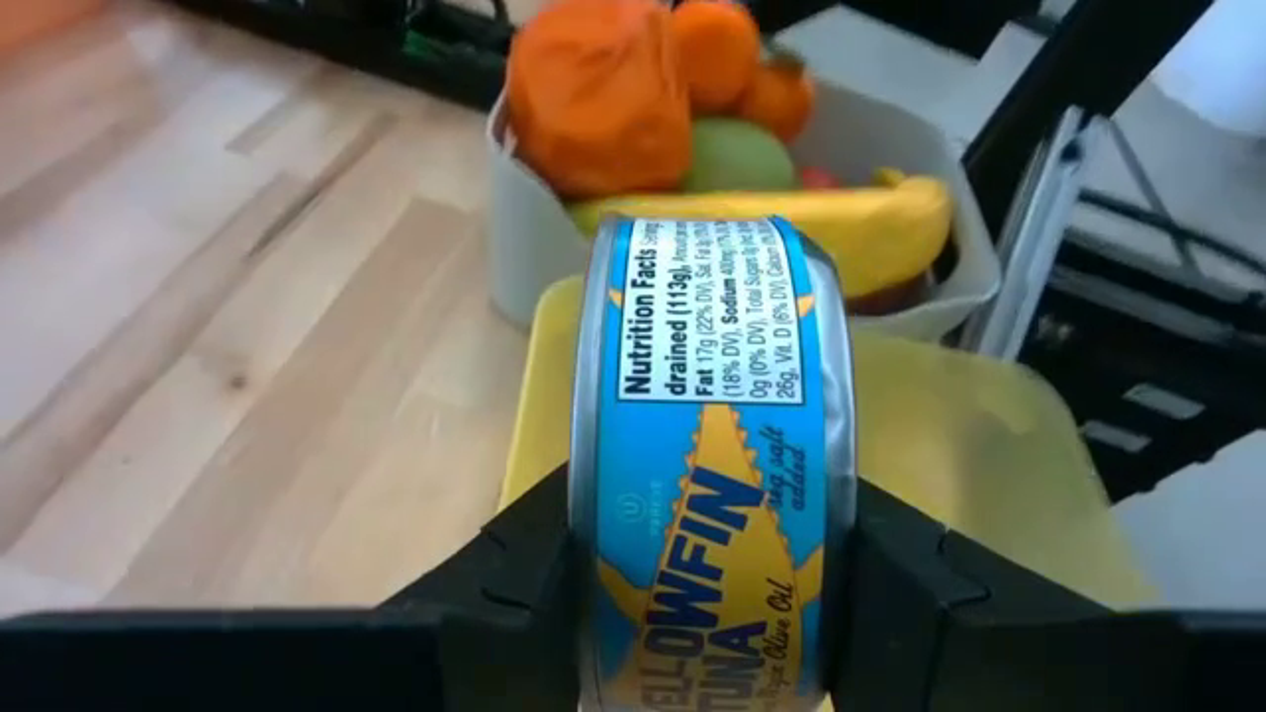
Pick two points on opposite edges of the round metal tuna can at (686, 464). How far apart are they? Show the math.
Physical span ≈ 3.4 cm
Edges: (570, 464), (853, 464)
Span in the image = 853 - 570 = 283 px
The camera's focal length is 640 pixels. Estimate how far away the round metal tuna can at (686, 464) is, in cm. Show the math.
Depth = focal length · physical span / span in the image = 640 · 3.4 / 283 = 7.7 cm
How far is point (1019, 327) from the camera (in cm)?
26.2
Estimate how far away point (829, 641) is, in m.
0.08
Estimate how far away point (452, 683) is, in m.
0.04
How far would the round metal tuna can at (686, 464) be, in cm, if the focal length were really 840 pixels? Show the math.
Depth = focal length · physical span / span in the image = 840 · 3.4 / 283 = 10.1 cm
